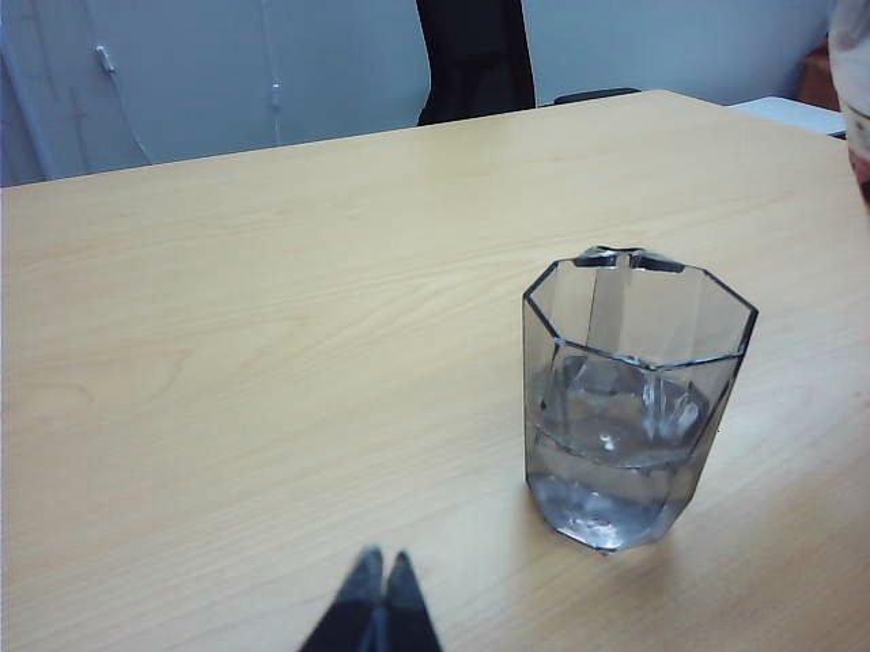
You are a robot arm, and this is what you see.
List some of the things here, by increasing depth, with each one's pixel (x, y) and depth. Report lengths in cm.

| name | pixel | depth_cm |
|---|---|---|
| clear glass of water | [632, 357] | 27.1 |
| black office chair | [479, 55] | 146.5 |

